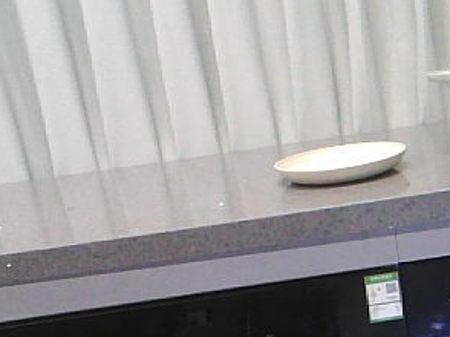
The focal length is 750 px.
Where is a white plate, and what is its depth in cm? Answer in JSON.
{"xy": [369, 164], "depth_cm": 103.0}
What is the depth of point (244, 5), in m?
1.466
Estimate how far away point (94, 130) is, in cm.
156.0
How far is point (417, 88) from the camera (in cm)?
151.6
